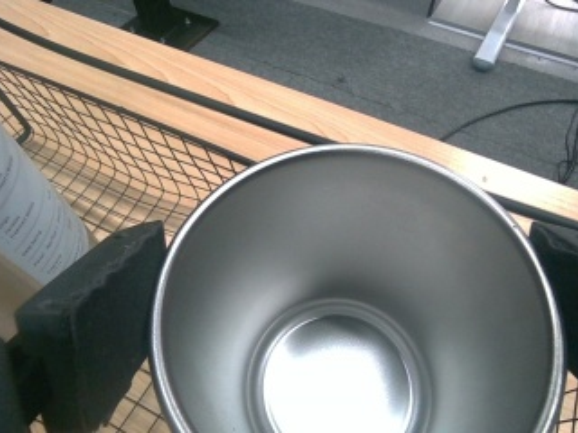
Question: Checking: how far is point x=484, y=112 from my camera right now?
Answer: Roughly 1195 mm.

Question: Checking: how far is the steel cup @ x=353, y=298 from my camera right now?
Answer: Roughly 114 mm.

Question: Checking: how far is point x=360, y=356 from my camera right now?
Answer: Roughly 109 mm.

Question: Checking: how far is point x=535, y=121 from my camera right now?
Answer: Roughly 1166 mm.

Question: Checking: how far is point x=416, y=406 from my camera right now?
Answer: Roughly 99 mm.

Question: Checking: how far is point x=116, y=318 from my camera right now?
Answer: Roughly 70 mm.

